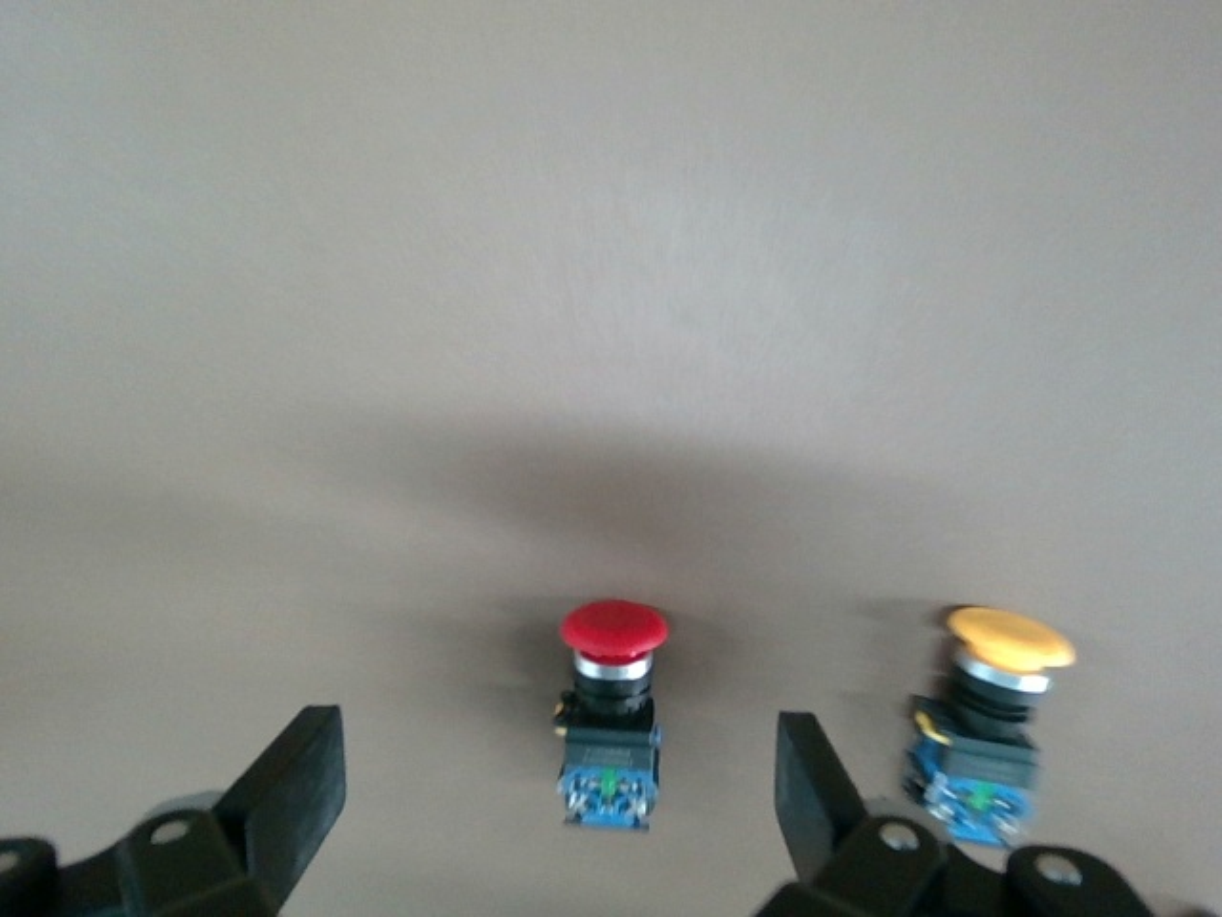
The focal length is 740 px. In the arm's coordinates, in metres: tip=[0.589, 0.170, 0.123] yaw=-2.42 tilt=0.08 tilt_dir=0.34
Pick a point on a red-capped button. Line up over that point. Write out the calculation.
Red-capped button: pixel (613, 631)
Going straight down, the gripper lands at: (607, 586)
Error right in the image ~ 0.004 m
Error up in the image ~ -0.011 m
Image right, in the arm's axes = (cos(yaw), sin(yaw)) = (cos(-2.42), sin(-2.42)) = (-0.751, -0.661)
Image up, in the arm's axes = (-sin(yaw), cos(yaw)) = (0.661, -0.751)
Move = error right * image right + error up * image up = 0.004 * (-0.751, -0.661) + (-0.011) * (0.661, -0.751) = (-0.010, 0.006) m
New position = tip + move = (0.589, 0.170) + (-0.010, 0.006) = (0.579, 0.176) m
Distance to move = sqrt((-0.010)**2 + 0.006**2) = 0.012 m
Lined up before the move (within 0.02 m)? 0.012 < 0.02, so yes
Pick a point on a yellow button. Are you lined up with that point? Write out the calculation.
Yellow button: pixel (1007, 640)
Going straight down, the gripper lands at: (607, 586)
Error right in the image ~ 0.141 m
Error up in the image ~ -0.014 m
Image right, in the arm's axes = (cos(yaw), sin(yaw)) = (cos(-2.42), sin(-2.42)) = (-0.751, -0.661)
Image up, in the arm's axes = (-sin(yaw), cos(yaw)) = (0.661, -0.751)
Move = error right * image right + error up * image up = 0.141 * (-0.751, -0.661) + (-0.014) * (0.661, -0.751) = (-0.115, -0.083) m
New position = tip + move = (0.589, 0.170) + (-0.115, -0.083) = (0.474, 0.087) m
Distance to move = sqrt((-0.115)**2 + (-0.083)**2) = 0.142 m
Lined up (within 0.02 m)? 0.142 >= 0.02, so no
